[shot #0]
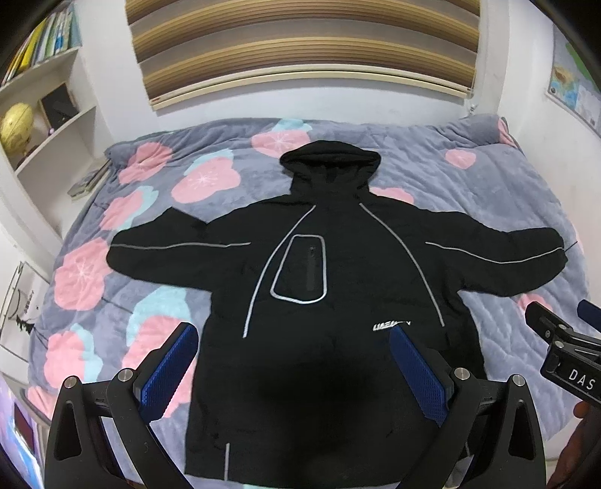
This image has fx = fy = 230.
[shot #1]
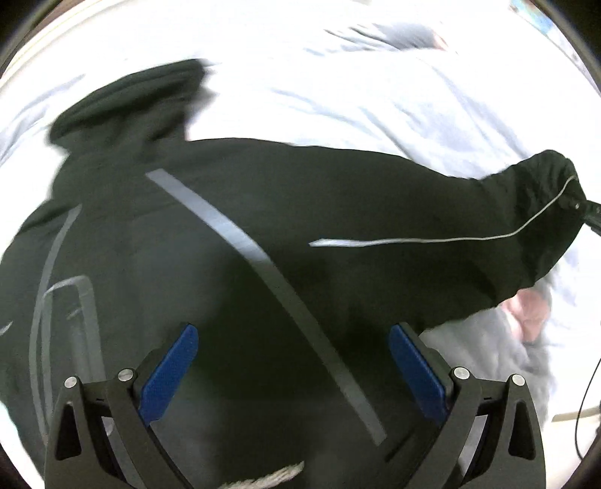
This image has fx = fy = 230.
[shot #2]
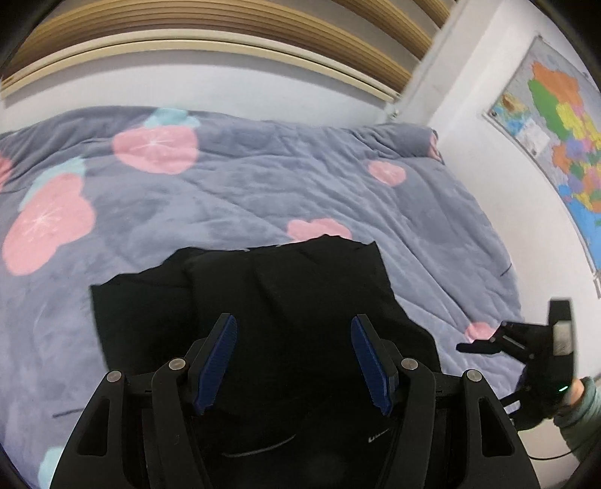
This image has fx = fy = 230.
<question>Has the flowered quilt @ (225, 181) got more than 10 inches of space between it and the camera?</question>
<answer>yes</answer>
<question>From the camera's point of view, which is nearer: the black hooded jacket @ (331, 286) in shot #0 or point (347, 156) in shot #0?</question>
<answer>black hooded jacket @ (331, 286) in shot #0</answer>
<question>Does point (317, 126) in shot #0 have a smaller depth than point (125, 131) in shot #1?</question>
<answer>no</answer>
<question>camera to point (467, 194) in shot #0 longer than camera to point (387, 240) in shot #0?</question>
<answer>yes</answer>
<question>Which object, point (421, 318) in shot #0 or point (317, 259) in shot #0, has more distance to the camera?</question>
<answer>point (317, 259) in shot #0</answer>
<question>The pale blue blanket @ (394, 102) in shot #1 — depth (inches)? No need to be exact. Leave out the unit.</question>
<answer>14</answer>
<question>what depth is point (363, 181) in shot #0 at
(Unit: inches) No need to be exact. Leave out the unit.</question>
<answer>24</answer>
